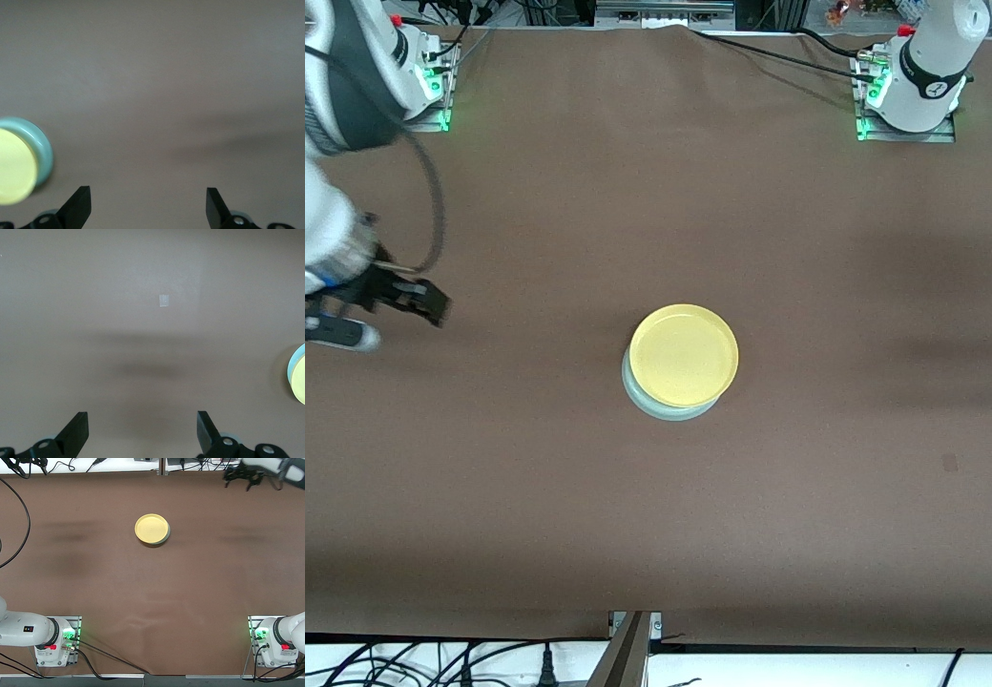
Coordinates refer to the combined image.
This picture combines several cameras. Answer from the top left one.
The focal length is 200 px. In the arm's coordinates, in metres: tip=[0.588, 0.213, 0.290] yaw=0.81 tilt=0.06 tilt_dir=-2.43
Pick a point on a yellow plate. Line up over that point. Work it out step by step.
Yellow plate: pixel (15, 168)
Going straight down, the gripper lands at: (165, 132)
Offset right in the image ≈ -0.319 m
Offset up in the image ≈ -0.066 m
Image right, in the arm's axes = (cos(yaw), sin(yaw)) = (cos(0.81), sin(0.81)) = (0.689, 0.724)
Image up, in the arm's axes = (-sin(yaw), cos(yaw)) = (-0.724, 0.689)
Move = offset right × image right + offset up × image up = -0.319 × (0.689, 0.724) + (-0.066) × (-0.724, 0.689) = (-0.172, -0.276) m
Target = tip + move = (0.588, 0.213) + (-0.172, -0.276) = (0.416, -0.063) m
Distance to move = √((-0.172)² + (-0.276)²) = 0.325 m
Lined up to begin with (within 0.02 m)? 0.325 ≥ 0.02, so no
